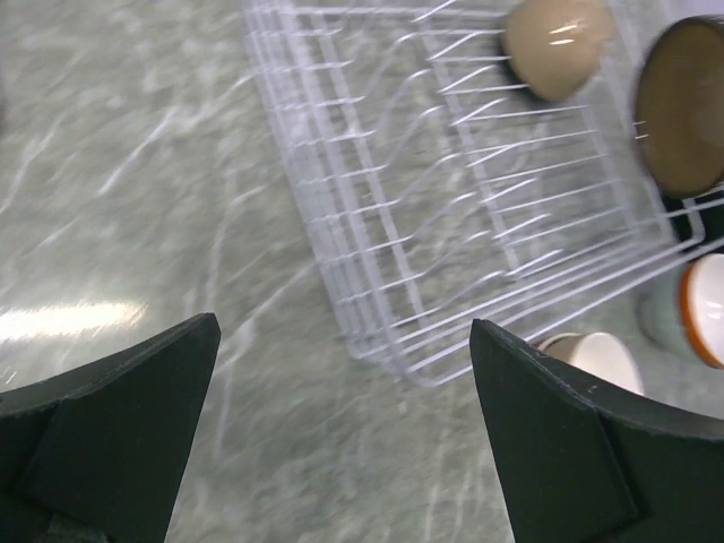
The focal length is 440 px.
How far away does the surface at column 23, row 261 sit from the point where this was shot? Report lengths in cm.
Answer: Its depth is about 26.2 cm.
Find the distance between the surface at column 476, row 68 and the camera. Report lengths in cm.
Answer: Approximately 45.6 cm.
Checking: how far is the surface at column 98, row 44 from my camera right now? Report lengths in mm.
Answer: Depth: 302 mm.
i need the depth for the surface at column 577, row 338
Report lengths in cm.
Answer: It's 32.8 cm away.
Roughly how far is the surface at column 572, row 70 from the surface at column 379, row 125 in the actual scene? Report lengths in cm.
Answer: Estimated: 20.8 cm.
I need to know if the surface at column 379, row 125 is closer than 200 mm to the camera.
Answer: no
